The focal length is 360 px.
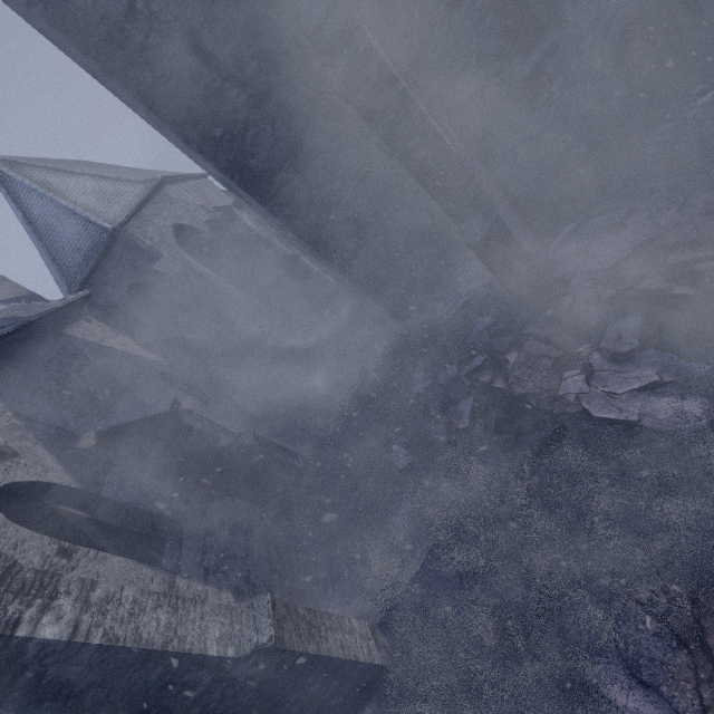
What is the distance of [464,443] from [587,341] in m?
2.39

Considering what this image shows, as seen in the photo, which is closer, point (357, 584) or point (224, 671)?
point (224, 671)

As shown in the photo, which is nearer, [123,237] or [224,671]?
[224,671]

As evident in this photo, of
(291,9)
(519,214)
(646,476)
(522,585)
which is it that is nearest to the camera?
(646,476)

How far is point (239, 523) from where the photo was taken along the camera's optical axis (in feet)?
25.0

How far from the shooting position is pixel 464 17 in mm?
5371

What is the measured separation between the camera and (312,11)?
14.9ft

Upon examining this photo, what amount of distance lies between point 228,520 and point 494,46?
32.3ft

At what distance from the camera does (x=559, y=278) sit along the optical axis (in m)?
6.36

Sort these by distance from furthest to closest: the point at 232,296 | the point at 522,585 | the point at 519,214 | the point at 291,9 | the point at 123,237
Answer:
the point at 232,296 > the point at 123,237 > the point at 519,214 > the point at 291,9 > the point at 522,585

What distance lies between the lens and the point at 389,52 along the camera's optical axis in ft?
15.1

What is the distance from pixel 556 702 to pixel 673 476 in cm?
252

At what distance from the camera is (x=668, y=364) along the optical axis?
4262 millimetres

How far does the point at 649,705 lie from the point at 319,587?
537 cm

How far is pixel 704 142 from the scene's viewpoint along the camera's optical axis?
5695mm

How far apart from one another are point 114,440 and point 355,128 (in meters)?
7.87

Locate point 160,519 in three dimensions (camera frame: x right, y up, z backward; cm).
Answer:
(-358, -295, -649)

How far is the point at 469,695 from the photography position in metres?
3.89

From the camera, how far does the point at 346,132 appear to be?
7531 millimetres

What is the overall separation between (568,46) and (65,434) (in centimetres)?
1115

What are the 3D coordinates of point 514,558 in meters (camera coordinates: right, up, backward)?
(1.97, -2.51, -4.45)

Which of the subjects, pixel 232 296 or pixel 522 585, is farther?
pixel 232 296

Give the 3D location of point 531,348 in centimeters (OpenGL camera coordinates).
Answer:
(267, 13, -546)
